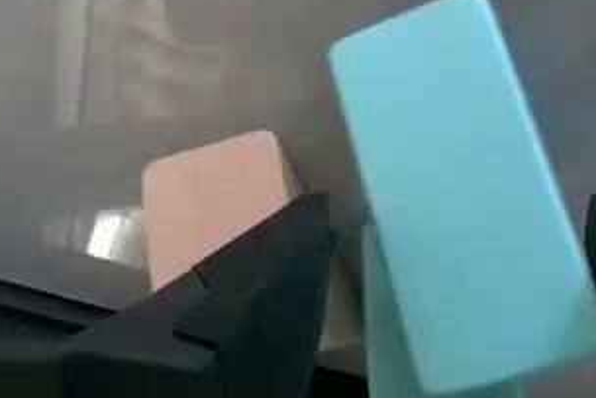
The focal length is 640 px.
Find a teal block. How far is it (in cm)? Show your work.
Position in the image: (469, 214)
Edges: (409, 13), (519, 377)
Apparent size = sqrt((519 - 409)^2 + (377 - 13)^2) = 380 px
Physical size: about 5.9 cm
Distance from the camera = focal length * physical size / apparent size = 640 * 5.9 / 380 = 9.9 cm
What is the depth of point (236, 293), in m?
0.069
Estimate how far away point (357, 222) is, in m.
0.135
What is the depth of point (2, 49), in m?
0.119
